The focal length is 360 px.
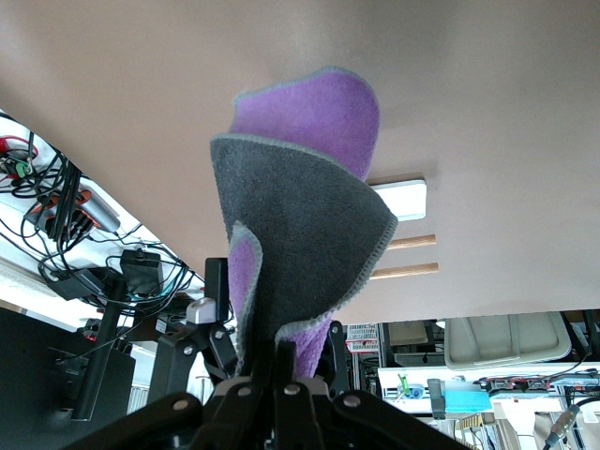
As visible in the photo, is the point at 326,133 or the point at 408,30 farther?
the point at 408,30

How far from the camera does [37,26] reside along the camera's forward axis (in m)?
0.370

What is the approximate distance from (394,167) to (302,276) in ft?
1.380

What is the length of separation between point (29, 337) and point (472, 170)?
94.0cm

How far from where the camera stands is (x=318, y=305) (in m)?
0.160

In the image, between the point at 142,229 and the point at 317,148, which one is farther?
the point at 142,229

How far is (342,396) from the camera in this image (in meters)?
0.112

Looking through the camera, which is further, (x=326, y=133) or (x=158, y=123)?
(x=158, y=123)

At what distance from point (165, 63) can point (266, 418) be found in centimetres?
39.8

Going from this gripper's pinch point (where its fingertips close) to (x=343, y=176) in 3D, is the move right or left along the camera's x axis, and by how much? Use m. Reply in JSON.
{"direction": "right", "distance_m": 0.031}

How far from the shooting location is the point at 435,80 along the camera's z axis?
41.7cm

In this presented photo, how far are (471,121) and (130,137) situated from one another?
0.457 m

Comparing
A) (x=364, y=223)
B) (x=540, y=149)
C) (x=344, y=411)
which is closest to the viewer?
(x=344, y=411)

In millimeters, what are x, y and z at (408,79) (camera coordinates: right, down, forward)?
(122, -170, 417)

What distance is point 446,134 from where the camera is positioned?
0.489 meters

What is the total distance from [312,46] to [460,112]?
209 millimetres

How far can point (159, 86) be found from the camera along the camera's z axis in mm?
428

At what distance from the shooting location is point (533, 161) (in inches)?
20.84

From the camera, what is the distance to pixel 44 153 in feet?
1.776

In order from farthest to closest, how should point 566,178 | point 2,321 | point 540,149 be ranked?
1. point 2,321
2. point 566,178
3. point 540,149

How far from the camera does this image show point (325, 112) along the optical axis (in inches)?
8.30

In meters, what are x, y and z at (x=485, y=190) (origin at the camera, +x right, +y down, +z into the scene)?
(0.300, -0.059, 0.592)

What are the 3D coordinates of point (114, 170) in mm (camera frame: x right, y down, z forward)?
(-290, -87, 558)

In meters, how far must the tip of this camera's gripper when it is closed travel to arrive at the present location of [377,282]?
0.784

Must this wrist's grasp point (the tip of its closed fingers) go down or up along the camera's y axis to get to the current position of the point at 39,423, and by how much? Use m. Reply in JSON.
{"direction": "down", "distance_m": 0.367}

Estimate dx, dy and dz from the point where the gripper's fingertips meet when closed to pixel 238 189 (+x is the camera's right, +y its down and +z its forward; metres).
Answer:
(-0.022, -0.079, 0.026)

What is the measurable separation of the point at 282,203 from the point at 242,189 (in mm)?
25
